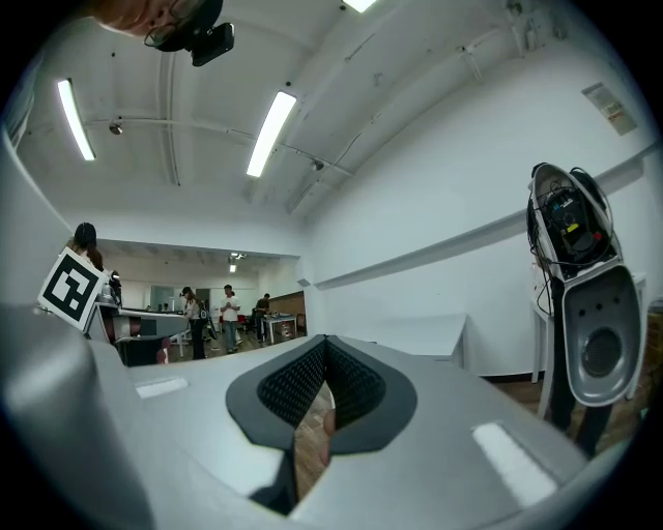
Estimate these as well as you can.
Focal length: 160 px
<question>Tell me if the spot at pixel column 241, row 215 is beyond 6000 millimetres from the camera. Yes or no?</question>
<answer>No.</answer>
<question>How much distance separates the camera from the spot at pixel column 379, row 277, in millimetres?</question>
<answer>1974 millimetres.</answer>
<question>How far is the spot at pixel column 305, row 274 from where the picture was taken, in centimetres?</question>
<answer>309.4 centimetres.</answer>
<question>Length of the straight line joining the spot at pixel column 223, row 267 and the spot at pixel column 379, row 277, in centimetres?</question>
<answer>624.5 centimetres.</answer>
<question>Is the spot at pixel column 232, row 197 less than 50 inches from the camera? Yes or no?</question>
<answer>No.</answer>
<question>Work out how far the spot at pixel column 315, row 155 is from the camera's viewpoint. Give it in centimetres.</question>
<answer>205.4 centimetres.</answer>
